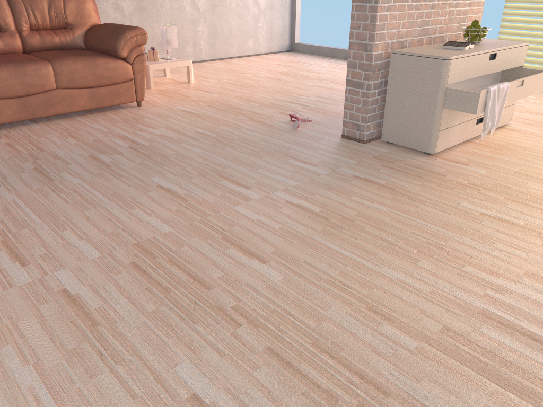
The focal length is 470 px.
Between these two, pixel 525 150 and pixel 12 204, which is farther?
pixel 525 150

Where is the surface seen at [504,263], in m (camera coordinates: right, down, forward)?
(0.92, 0.24, 1.87)

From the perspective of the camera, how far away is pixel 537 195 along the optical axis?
96.8 inches

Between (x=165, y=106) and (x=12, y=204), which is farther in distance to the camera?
(x=165, y=106)

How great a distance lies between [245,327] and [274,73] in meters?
4.59

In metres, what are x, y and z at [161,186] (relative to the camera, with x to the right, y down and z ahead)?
(-0.59, -0.09, 2.52)

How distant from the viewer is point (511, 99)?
3.02 meters

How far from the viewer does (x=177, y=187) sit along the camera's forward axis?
8.25ft

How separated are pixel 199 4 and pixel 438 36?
145 inches

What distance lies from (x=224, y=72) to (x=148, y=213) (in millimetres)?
3822

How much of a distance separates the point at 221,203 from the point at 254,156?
0.71m

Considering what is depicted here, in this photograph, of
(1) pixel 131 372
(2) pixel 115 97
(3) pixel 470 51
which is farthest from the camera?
(2) pixel 115 97

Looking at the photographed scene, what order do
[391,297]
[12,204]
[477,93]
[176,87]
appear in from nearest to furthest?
[391,297], [12,204], [477,93], [176,87]

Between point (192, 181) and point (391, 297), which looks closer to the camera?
point (391, 297)

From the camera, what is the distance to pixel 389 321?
1537 mm

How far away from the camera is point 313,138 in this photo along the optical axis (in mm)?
3332

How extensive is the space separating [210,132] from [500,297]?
2328 mm

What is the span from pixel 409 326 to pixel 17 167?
94.0 inches

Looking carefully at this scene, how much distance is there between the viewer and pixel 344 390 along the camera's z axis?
1.28 m

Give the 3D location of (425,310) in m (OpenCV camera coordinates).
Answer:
(0.52, 0.36, 1.59)

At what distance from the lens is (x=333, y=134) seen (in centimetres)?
341

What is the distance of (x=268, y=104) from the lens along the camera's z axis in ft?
13.9

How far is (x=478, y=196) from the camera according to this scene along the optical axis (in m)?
2.45
